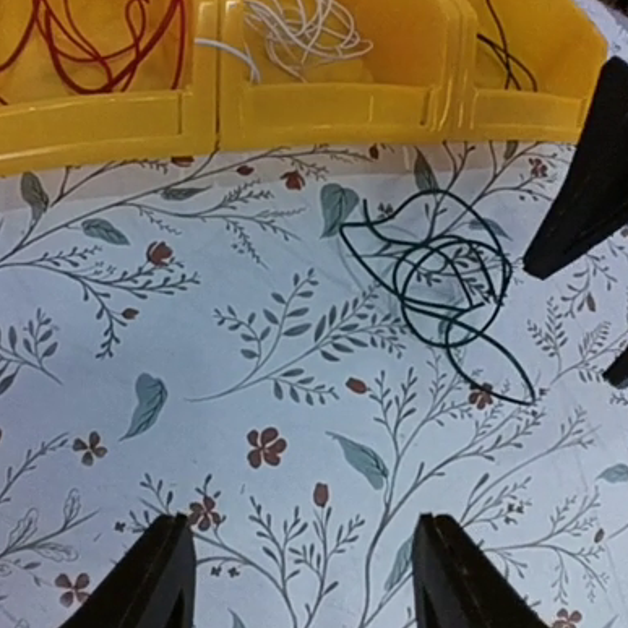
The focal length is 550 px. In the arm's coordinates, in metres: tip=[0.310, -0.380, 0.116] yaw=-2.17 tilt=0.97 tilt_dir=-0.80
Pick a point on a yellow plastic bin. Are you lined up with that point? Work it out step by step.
Yellow plastic bin: at (206, 122)
Where the gripper would land if it went straight down: (221, 536)
Gap right in the image ≈ -0.022 m
Gap up in the image ≈ 0.160 m
Image right, in the arm's axes = (cos(yaw), sin(yaw)) = (cos(-2.17), sin(-2.17)) = (-0.564, -0.826)
Image up, in the arm's axes = (-sin(yaw), cos(yaw)) = (0.826, -0.564)
Move = gap right × image right + gap up × image up = -0.022 × (-0.564, -0.826) + 0.160 × (0.826, -0.564) = (0.145, -0.072) m
New position = tip + move = (0.310, -0.380) + (0.145, -0.072) = (0.455, -0.452) m
Length of the move = √(0.145² + (-0.072)²) = 0.162 m
Lined up (within 0.02 m)? 0.162 ≥ 0.02, so no
